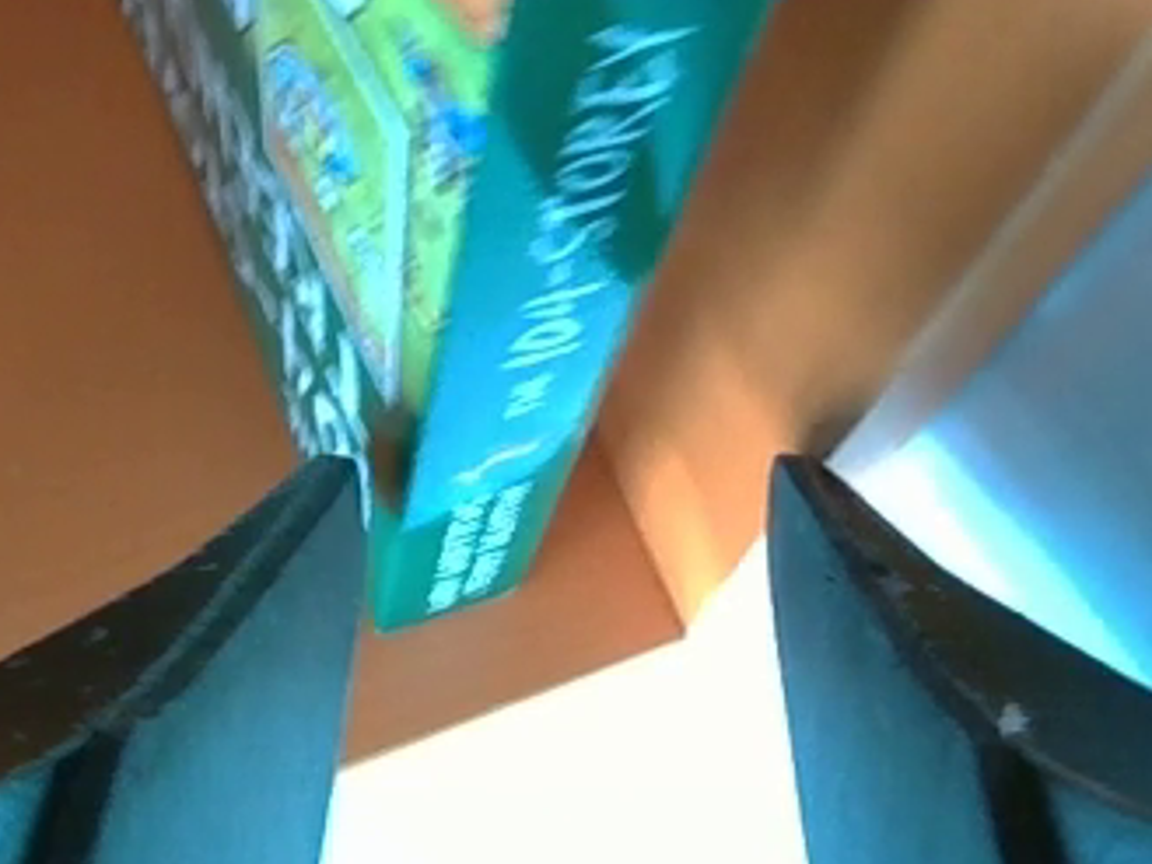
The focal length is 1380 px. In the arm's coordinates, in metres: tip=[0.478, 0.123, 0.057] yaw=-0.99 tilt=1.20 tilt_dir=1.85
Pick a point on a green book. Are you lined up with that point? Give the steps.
Green book: at (568, 218)
Spot straight below the gripper: (564, 480)
Gap right in the picture ≈ 0.015 m
Gap up in the picture ≈ 0.043 m
Picture right, in the arm's axes = (cos(yaw), sin(yaw)) = (cos(-0.99), sin(-0.99)) = (0.549, -0.836)
Picture up, in the arm's axes = (-sin(yaw), cos(yaw)) = (0.836, 0.549)
Move = gap right × picture right + gap up × picture up = 0.015 × (0.549, -0.836) + 0.043 × (0.836, 0.549) = (0.044, 0.011) m
Target = tip + move = (0.478, 0.123) + (0.044, 0.011) = (0.522, 0.134) m
Distance to move = √(0.044² + 0.011²) = 0.045 m
Lined up (within 0.02 m)? 0.045 ≥ 0.02, so no
